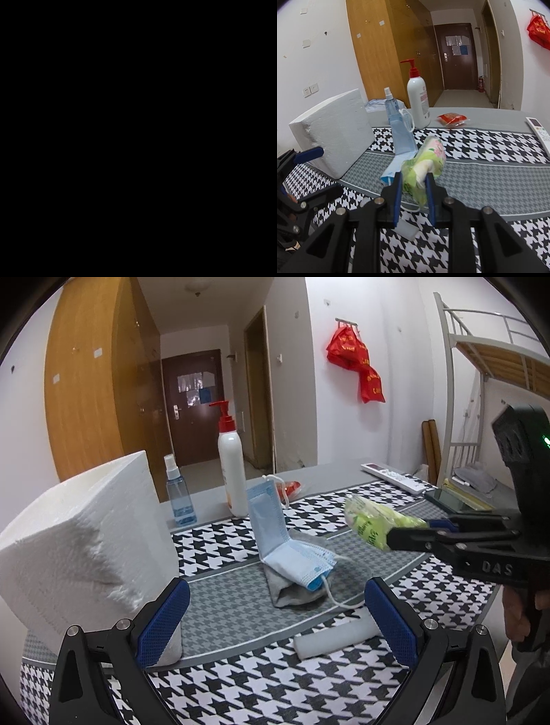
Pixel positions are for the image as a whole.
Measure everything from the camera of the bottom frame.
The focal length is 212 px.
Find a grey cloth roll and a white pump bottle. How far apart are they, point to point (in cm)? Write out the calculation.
Grey cloth roll: pixel (296, 590), depth ≈ 21.1 cm
White pump bottle: pixel (232, 463), depth ≈ 32.0 cm
Offset across the image ≈ 18.4 cm
Depth offset = 32.0 − 21.1 = 10.9 cm
Distance = √(offset across the image² + depth offset²) = √(18.4² + 10.9²) = 21.4 cm
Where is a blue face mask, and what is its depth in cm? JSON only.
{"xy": [285, 539], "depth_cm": 26.7}
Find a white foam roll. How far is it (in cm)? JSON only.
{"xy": [330, 639], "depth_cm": 16.1}
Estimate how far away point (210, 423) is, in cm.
334.8
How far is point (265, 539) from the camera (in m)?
0.248
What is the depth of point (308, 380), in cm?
122.3
